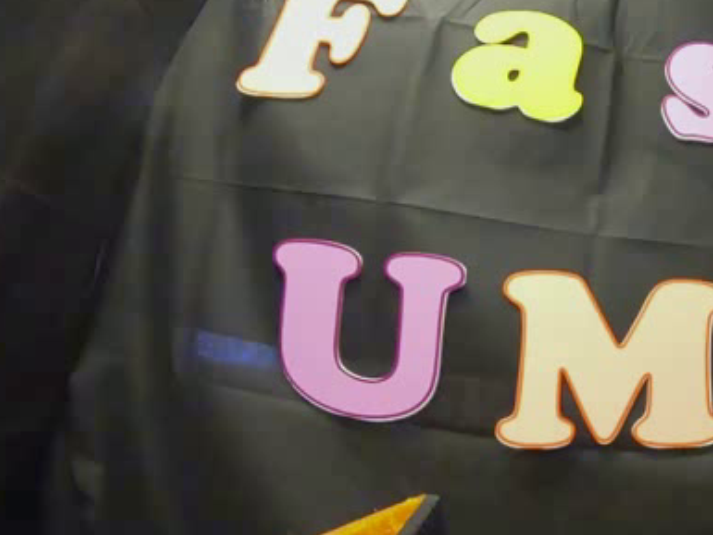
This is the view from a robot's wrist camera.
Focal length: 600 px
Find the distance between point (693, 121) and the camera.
80.6cm.
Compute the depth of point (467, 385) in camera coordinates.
83.2cm.
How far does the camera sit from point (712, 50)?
81.0cm.
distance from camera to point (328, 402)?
88.0cm.
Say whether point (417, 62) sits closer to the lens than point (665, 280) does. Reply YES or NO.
NO.
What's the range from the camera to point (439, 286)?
87.5cm.
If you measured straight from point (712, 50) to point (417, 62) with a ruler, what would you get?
52.6cm.
